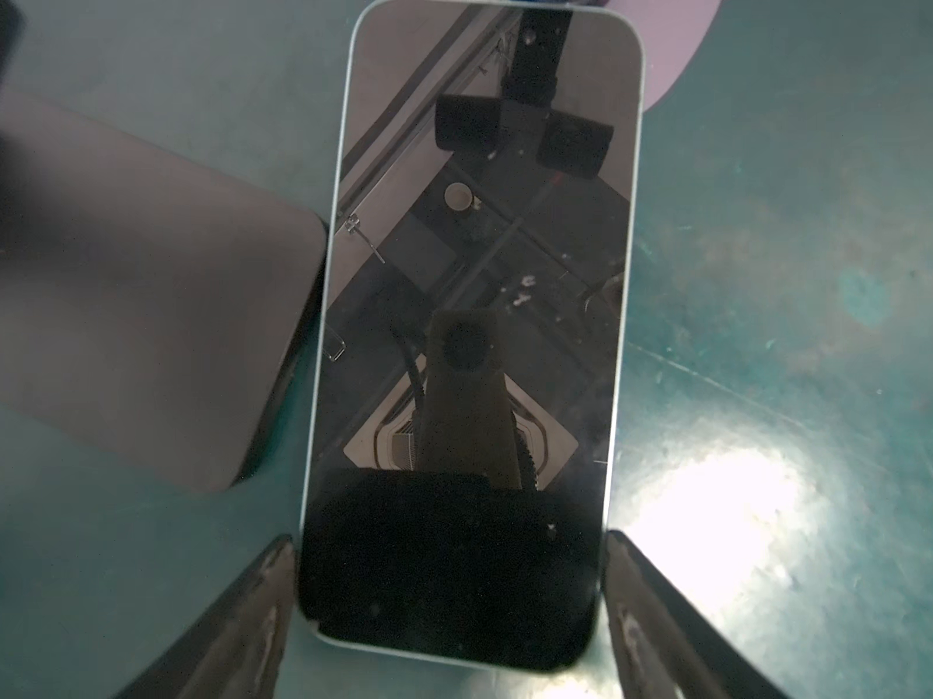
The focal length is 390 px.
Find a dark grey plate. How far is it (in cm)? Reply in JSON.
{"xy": [104, 332], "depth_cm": 9.9}
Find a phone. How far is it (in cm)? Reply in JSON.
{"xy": [474, 272], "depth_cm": 9.3}
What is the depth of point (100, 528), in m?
0.104
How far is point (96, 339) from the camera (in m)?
0.100
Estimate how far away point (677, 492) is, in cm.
9.7
